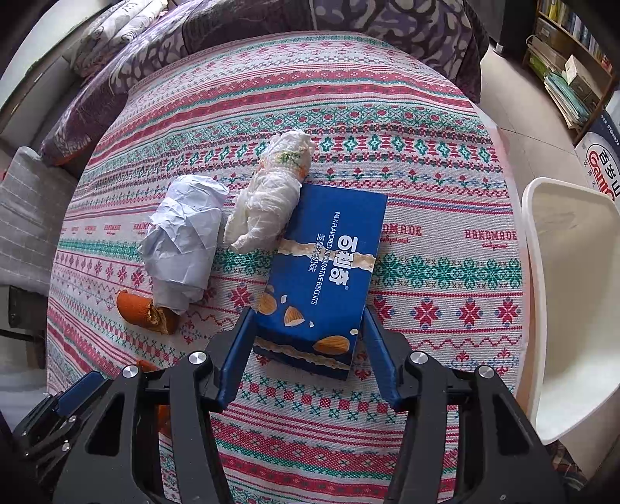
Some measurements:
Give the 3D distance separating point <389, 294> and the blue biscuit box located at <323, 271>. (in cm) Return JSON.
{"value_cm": 4.2}
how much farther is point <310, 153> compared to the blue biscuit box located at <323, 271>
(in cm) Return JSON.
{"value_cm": 2.2}
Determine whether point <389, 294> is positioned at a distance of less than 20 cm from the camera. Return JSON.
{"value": true}
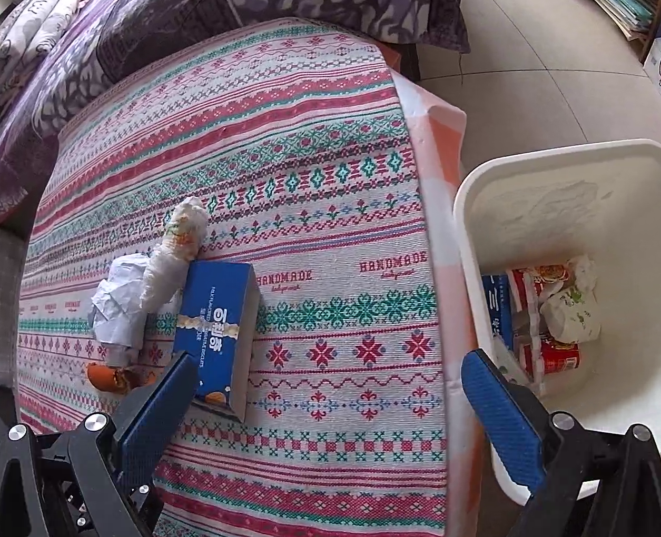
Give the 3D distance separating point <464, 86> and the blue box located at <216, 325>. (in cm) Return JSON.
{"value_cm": 57.7}
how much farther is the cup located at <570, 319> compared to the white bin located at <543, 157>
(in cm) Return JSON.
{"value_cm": 13.1}
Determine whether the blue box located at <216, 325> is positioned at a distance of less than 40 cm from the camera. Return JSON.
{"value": true}
